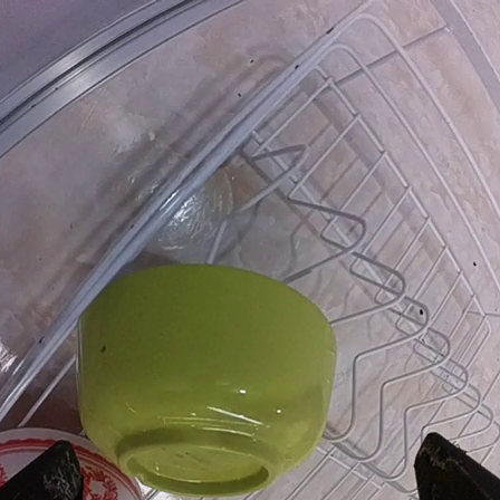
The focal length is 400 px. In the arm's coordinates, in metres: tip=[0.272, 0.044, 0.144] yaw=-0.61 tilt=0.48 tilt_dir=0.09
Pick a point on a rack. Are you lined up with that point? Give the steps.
Rack: at (311, 155)
Where the gripper would land: (220, 425)
Error right in the picture: about 0.103 m
Error up in the picture: about 0.097 m
Picture right, in the arm's axes = (cos(yaw), sin(yaw)) = (cos(-0.61), sin(-0.61)) = (0.820, -0.573)
Picture up, in the arm's axes = (-sin(yaw), cos(yaw)) = (0.573, 0.820)
Move = error right * picture right + error up * picture up = 0.103 * (0.820, -0.573) + 0.097 * (0.573, 0.820) = (0.140, 0.021) m
Target = tip + move = (0.272, 0.044) + (0.140, 0.021) = (0.412, 0.065) m
Length of the move = sqrt(0.140^2 + 0.021^2) = 0.142 m
Lined up (within 0.02 m)? 0.142 >= 0.02, so no
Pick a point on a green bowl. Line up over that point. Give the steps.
Green bowl: at (208, 362)
Where the gripper would land: (220, 425)
Error right in the picture: about -0.002 m
Error up in the picture: about 0.020 m
Picture right, in the arm's axes = (cos(yaw), sin(yaw)) = (cos(-0.61), sin(-0.61)) = (0.820, -0.573)
Picture up, in the arm's axes = (-sin(yaw), cos(yaw)) = (0.573, 0.820)
Move = error right * picture right + error up * picture up = -0.002 * (0.820, -0.573) + 0.020 * (0.573, 0.820) = (0.010, 0.018) m
Target = tip + move = (0.272, 0.044) + (0.010, 0.018) = (0.282, 0.062) m
Length of the move = sqrt(0.010^2 + 0.018^2) = 0.021 m
Lined up before moving (within 0.02 m)? 0.021 >= 0.02, so no
